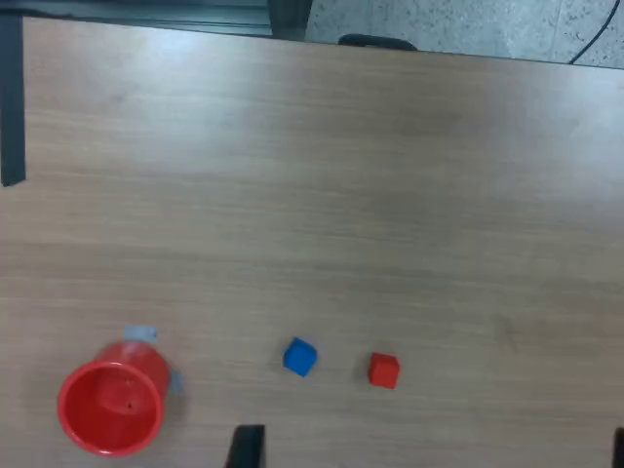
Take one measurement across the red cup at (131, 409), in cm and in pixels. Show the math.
Physical size ≈ 9.2 cm
Opposite edges: (93, 359), (153, 437)
Apparent size = √((153 − 93)² + (437 − 359)²) = 98 px
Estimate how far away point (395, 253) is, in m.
0.607
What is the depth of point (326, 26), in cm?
123.9
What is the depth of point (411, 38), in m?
1.252
